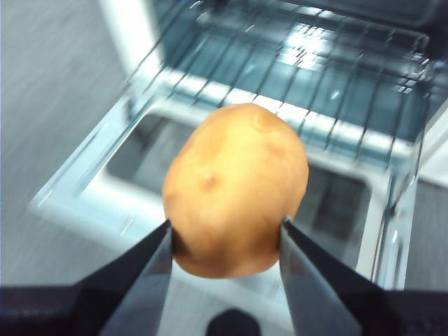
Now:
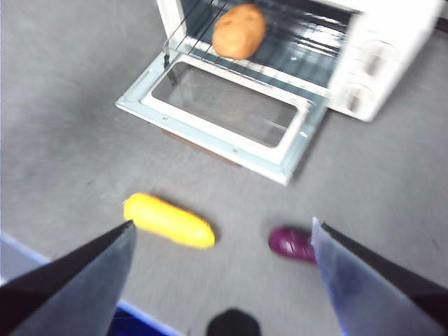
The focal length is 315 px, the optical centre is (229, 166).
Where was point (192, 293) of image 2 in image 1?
out of view
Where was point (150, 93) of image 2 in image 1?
[98, 173]
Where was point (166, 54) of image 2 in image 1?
[130, 101]
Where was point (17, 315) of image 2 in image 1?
on the gripper
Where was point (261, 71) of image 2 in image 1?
[293, 117]
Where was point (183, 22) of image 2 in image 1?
[154, 46]
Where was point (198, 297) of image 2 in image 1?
out of view
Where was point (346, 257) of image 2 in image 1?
on the gripper
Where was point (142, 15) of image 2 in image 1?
[90, 45]
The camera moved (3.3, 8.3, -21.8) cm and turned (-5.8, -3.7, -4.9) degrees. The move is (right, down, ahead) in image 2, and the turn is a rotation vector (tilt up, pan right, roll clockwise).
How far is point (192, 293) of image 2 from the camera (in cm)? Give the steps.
Match in image 1: out of view, so can't triangulate
Depth ~ 41.3 cm
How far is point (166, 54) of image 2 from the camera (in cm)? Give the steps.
Match in image 1: (130, 101)
Lens distortion: small
With the camera's turn undone = (130, 101) rotated by (5.8, 3.7, 4.9) degrees = (157, 61)
Disparity in x = 157 - 166 = -9 px, too small to triangulate
Depth ~ 52.0 cm
